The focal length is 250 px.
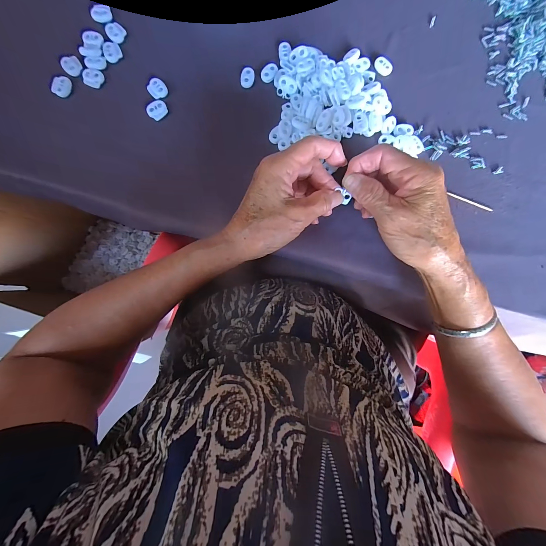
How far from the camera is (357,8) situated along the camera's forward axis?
1.025 feet

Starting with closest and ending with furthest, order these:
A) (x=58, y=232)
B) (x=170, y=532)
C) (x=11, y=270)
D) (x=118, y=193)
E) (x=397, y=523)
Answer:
1. (x=170, y=532)
2. (x=397, y=523)
3. (x=118, y=193)
4. (x=11, y=270)
5. (x=58, y=232)

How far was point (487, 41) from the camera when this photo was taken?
1.016ft

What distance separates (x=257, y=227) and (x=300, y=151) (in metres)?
0.075

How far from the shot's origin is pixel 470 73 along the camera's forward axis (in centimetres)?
30.8

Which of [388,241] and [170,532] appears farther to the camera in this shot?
[388,241]

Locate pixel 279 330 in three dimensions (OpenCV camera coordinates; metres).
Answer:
(0.006, 0.060, 0.262)

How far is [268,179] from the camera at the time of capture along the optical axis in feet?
0.689

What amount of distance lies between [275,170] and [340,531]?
235 mm

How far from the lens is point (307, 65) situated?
28.6 centimetres

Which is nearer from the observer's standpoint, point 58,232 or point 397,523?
point 397,523

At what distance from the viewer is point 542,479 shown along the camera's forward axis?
0.224m

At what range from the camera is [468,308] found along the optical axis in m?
0.227

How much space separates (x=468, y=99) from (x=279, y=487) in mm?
437

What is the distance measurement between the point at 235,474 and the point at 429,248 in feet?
0.693

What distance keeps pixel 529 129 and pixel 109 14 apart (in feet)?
1.693

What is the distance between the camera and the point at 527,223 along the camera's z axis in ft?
0.987

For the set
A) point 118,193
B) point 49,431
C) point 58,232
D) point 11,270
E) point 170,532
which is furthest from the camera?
point 58,232

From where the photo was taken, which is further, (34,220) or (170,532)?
(34,220)

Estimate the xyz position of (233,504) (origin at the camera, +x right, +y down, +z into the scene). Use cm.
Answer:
(-2.0, 11.7, 12.7)

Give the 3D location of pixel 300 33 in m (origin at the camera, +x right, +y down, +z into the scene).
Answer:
(0.033, -0.290, 0.306)

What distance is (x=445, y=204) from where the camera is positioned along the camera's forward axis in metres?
0.207

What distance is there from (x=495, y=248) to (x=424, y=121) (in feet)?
0.571
